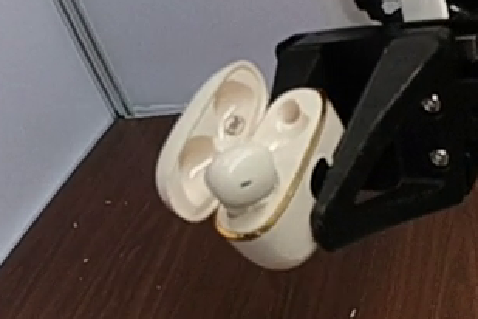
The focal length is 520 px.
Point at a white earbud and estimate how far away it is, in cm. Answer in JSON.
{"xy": [240, 175], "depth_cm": 12.9}
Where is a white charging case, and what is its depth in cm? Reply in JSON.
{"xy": [229, 113], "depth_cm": 16.0}
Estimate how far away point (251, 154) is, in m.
0.131
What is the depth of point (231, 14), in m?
0.806
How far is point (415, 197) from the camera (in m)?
0.172
